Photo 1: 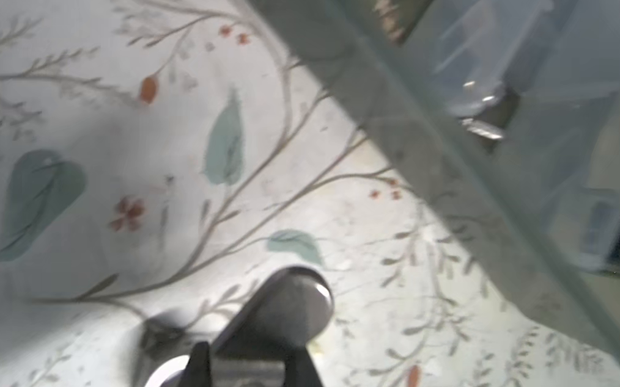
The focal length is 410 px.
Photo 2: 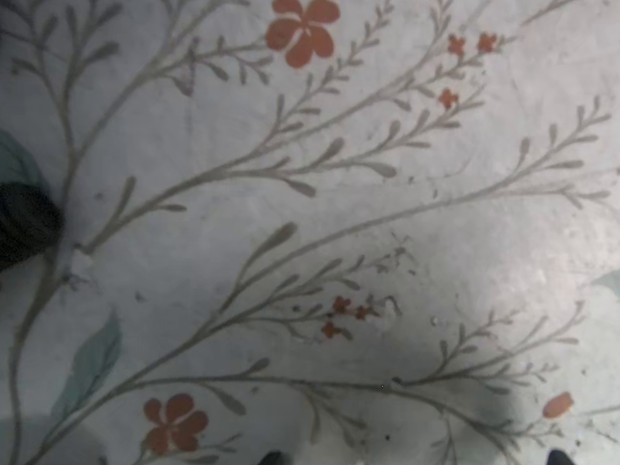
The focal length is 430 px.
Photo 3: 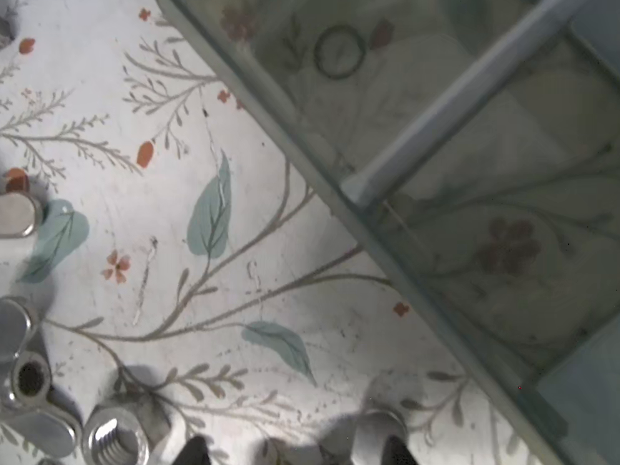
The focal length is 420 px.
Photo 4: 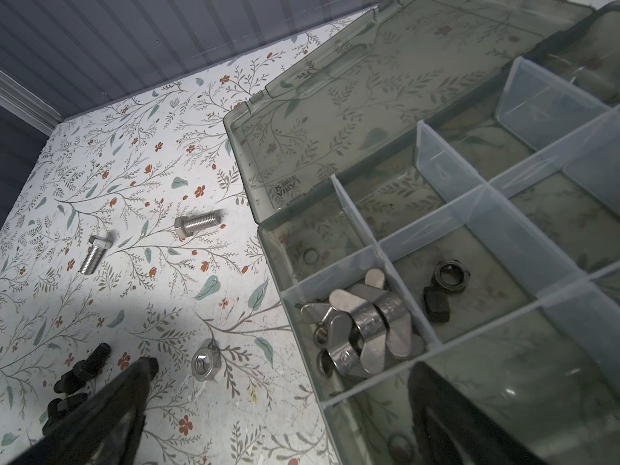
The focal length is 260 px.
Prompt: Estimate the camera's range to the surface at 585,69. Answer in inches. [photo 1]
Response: around 6.8 inches

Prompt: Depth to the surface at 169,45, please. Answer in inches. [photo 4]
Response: around 17.3 inches

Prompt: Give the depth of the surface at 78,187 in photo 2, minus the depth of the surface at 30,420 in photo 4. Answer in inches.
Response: -6.6 inches

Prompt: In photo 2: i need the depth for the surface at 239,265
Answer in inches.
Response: around 4.0 inches

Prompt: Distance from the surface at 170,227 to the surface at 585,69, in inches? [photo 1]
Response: around 6.5 inches

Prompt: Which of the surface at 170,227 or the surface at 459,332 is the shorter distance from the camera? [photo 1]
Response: the surface at 170,227

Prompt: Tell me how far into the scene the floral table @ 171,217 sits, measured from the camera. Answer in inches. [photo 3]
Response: around 5.5 inches

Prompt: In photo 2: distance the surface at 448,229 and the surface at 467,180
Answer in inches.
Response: around 0.4 inches

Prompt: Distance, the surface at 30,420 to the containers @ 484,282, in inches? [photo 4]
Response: around 19.1 inches

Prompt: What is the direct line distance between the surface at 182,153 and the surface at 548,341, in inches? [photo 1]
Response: around 8.0 inches

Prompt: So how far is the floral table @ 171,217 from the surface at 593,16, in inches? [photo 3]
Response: around 5.3 inches

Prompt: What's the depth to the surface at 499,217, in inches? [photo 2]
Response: around 3.5 inches

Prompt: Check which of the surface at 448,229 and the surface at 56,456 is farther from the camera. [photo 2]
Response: the surface at 56,456

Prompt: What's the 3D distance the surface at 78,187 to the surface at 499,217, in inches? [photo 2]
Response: around 3.5 inches

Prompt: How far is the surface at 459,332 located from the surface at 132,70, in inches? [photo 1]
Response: around 6.7 inches

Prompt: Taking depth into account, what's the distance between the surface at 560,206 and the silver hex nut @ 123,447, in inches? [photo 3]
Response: around 5.8 inches

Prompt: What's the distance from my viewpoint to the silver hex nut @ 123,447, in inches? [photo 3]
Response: around 5.3 inches

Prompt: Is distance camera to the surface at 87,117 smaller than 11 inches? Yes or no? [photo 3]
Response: yes

